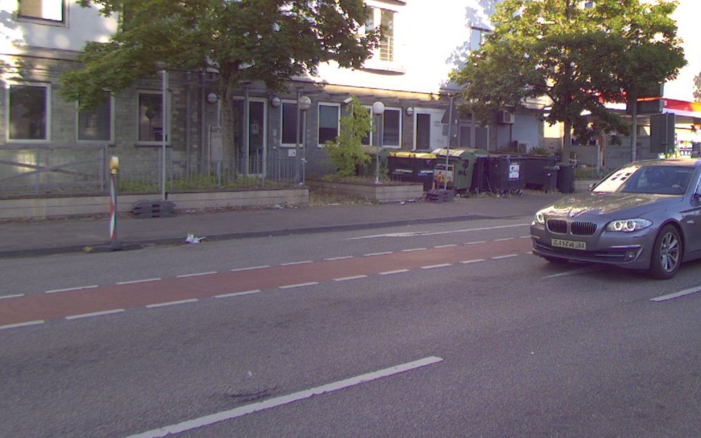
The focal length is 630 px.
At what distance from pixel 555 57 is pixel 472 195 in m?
6.32

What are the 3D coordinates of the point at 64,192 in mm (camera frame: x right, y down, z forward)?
(-5669, -564, 13522)

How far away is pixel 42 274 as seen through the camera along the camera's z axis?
8.46 metres

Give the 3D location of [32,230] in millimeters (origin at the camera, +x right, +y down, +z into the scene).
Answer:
(-5583, 142, 12103)

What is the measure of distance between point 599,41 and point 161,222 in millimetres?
15238

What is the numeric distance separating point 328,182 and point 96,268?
11.0 m

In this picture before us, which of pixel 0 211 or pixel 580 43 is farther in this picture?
pixel 580 43

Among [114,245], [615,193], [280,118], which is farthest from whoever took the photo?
[280,118]

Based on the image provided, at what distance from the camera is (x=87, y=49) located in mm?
16726

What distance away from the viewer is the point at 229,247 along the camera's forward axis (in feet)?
35.3

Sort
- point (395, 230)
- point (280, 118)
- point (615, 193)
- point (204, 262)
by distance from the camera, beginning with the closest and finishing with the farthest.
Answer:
point (615, 193) < point (204, 262) < point (395, 230) < point (280, 118)

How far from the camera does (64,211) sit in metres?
13.6

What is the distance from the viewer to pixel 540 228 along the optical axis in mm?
8282

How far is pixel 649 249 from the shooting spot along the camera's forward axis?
7160mm

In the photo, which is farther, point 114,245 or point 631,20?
point 631,20

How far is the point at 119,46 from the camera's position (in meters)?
15.8

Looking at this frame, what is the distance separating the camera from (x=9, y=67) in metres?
17.6

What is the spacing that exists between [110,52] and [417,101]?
13.3 m

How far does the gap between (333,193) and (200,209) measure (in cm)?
497

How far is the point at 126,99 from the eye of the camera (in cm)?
1938

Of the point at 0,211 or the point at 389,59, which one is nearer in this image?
the point at 0,211

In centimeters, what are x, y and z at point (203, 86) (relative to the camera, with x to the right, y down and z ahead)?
(-464, -410, 2056)

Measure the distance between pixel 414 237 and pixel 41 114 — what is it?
39.8 ft
